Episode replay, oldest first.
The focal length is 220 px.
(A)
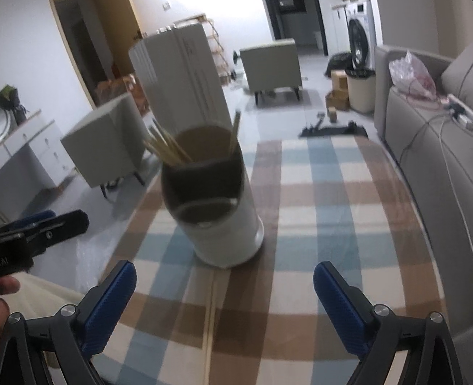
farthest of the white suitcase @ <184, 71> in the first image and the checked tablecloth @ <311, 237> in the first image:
The white suitcase
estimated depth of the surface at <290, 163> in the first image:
18.9 inches
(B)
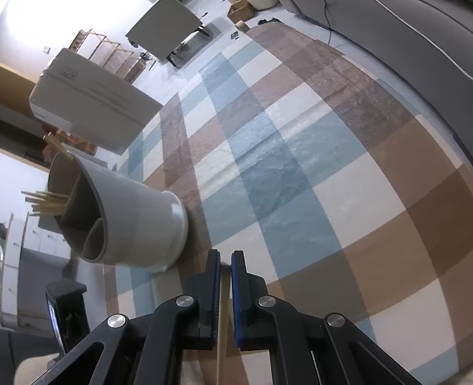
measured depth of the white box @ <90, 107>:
29.9 inches
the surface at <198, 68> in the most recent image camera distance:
48.2 inches
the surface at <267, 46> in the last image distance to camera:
12.4 inches
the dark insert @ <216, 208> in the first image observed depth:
10.6 inches
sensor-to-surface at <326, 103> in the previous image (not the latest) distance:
55.8 inches
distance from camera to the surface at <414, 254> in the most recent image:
5.0 inches
